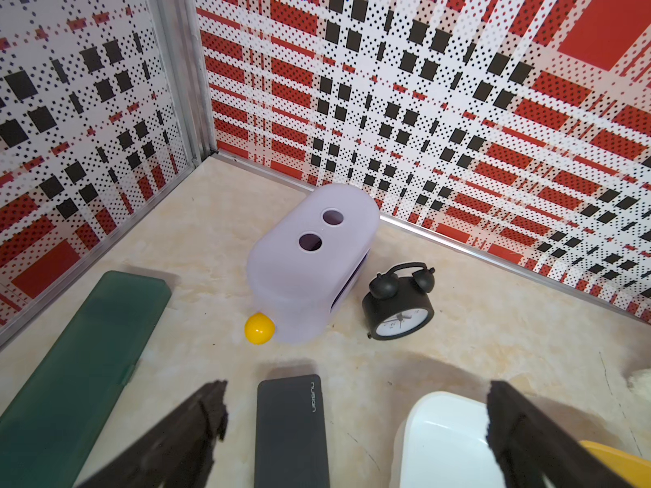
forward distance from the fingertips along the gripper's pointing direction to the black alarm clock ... 19.6cm.
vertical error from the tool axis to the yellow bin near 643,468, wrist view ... Down by 25.8cm.
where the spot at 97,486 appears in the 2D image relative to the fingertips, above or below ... Below.
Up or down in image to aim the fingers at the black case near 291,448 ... Down.
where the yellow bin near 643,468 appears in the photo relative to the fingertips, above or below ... Below.
